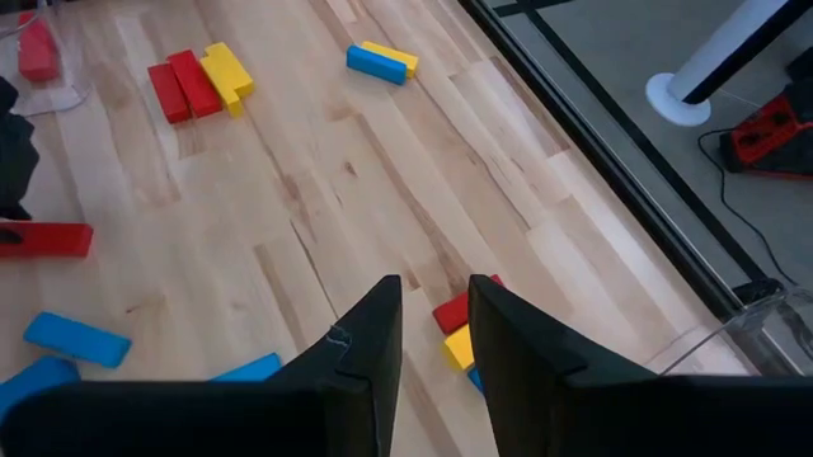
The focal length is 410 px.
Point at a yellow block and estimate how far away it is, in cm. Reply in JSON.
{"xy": [459, 351], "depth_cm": 36.3}
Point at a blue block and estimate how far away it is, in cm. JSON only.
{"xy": [55, 331], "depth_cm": 33.8}
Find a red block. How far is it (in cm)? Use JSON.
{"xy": [198, 89], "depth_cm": 46.3}
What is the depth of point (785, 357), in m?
0.406
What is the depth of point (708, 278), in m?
0.450
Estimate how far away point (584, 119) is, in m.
0.527
